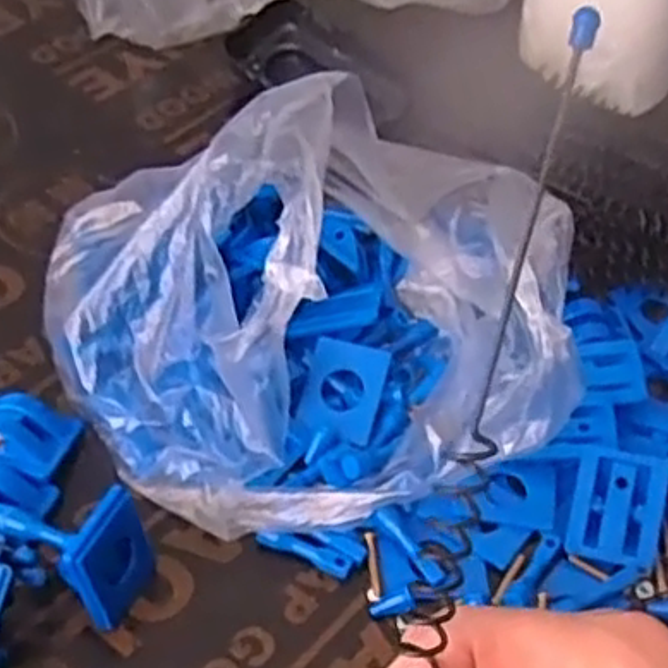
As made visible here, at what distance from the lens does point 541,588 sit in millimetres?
375

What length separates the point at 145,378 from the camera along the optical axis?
407 millimetres

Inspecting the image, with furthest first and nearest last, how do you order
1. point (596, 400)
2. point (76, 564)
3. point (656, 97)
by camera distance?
point (656, 97), point (596, 400), point (76, 564)

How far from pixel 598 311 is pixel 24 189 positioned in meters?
0.279

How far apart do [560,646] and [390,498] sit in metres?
0.164

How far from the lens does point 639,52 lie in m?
0.561

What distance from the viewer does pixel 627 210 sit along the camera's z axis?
1.619 feet

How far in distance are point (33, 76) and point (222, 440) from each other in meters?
0.282

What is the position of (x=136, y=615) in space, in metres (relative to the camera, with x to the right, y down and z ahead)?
(-0.071, 0.102, 0.368)

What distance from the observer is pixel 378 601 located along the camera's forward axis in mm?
371

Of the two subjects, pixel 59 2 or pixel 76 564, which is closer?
pixel 76 564

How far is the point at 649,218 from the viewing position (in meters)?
0.489

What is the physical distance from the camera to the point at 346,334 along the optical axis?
0.434 m

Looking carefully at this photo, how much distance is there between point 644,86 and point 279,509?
340 mm

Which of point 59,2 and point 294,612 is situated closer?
point 294,612

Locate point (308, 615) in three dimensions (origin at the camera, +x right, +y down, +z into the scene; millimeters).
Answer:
(-9, 103, 368)

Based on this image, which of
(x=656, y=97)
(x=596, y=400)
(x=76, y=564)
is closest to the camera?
(x=76, y=564)

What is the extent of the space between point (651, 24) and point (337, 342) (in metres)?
0.265

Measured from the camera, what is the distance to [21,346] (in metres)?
0.452

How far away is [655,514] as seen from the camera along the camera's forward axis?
1.270 ft

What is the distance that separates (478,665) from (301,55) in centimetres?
42.2

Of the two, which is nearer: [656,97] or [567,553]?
[567,553]

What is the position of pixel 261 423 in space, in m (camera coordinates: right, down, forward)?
(-0.027, 0.035, 0.394)
